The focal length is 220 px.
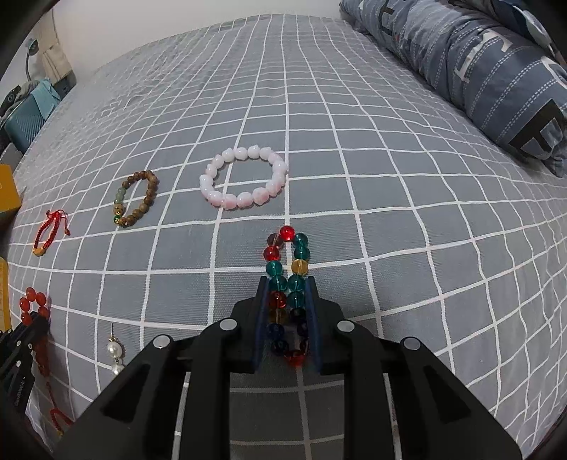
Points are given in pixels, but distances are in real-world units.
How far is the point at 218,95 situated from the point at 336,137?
8.47 inches

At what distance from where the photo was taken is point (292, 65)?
1.159ft

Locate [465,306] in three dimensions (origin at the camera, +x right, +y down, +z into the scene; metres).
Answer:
(0.125, 0.054, 0.110)

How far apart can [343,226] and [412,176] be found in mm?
91

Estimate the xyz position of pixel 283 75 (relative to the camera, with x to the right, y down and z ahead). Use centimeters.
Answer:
(-1.1, -27.9, 32.1)

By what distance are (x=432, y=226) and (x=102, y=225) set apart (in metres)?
0.287

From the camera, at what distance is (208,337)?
0.064 m

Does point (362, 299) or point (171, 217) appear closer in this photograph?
point (362, 299)

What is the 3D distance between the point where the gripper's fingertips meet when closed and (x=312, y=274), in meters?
0.016

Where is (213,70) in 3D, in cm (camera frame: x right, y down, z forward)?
(-16.7, -35.2, 36.3)

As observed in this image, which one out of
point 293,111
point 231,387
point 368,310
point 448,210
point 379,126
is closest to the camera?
point 231,387

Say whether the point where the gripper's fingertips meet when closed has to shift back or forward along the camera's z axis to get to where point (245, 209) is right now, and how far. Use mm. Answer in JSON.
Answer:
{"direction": "forward", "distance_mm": 26}

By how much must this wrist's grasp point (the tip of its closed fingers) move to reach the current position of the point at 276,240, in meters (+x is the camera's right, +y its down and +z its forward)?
(-0.010, -0.030, 0.009)

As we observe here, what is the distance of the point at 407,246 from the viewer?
0.136 meters

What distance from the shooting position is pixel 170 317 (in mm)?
114

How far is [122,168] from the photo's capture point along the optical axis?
193 mm

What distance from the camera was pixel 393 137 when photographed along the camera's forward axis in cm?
20.5

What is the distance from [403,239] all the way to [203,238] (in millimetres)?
140

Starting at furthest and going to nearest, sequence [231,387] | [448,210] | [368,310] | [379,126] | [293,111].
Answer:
[293,111], [379,126], [448,210], [368,310], [231,387]

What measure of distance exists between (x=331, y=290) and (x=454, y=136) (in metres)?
0.284

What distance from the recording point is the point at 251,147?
184mm

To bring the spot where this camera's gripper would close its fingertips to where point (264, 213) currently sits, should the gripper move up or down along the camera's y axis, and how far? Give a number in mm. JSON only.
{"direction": "up", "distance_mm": 48}

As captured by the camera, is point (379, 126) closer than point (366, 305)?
No

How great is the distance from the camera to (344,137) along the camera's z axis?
203mm

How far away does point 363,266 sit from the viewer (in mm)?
131

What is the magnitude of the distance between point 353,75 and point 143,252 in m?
0.433
